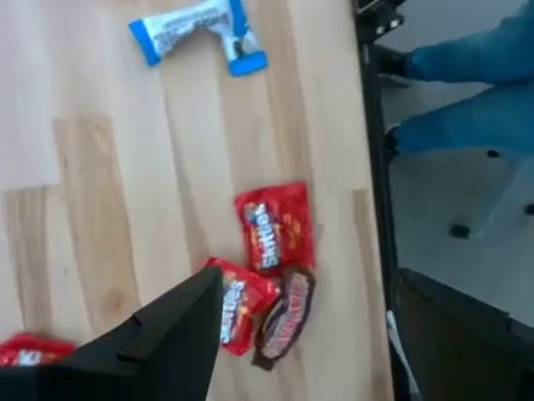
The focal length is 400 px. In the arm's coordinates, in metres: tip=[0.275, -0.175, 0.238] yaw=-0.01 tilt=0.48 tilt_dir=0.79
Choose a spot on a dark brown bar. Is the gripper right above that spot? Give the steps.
Dark brown bar: pixel (288, 320)
Spot straight below the gripper: (188, 234)
Offset right in the image ≈ 0.080 m
Offset up in the image ≈ -0.074 m
Image right, in the arm's axes = (cos(yaw), sin(yaw)) = (cos(-0.01), sin(-0.01)) = (1.000, -0.010)
Image up, in the arm's axes = (-sin(yaw), cos(yaw)) = (0.010, 1.000)
Move = offset right × image right + offset up × image up = 0.080 × (1.000, -0.010) + (-0.074) × (0.010, 1.000) = (0.079, -0.075) m
Target = tip + move = (0.275, -0.175) + (0.079, -0.075) = (0.354, -0.250) m
Length of the move = √(0.079² + (-0.075)²) = 0.109 m
Lined up (within 0.02 m)? 0.109 ≥ 0.02, so no
